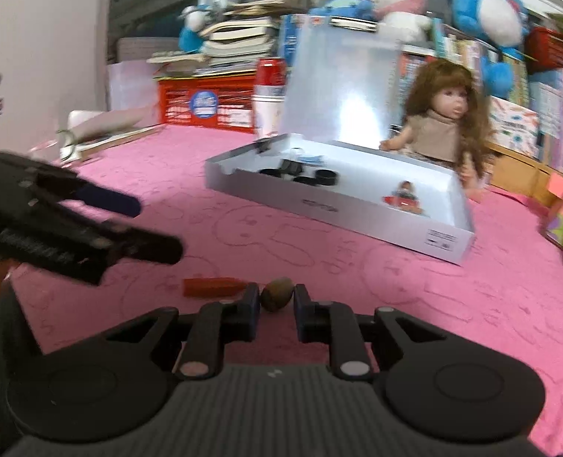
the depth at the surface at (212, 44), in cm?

Around 57 centimetres

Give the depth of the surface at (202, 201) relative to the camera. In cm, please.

Around 30 centimetres

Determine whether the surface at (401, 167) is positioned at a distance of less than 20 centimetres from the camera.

No

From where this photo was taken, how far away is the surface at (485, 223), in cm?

Around 31 centimetres

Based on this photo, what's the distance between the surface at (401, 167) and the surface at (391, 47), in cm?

Around 27 centimetres

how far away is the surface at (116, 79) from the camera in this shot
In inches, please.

Around 23 inches

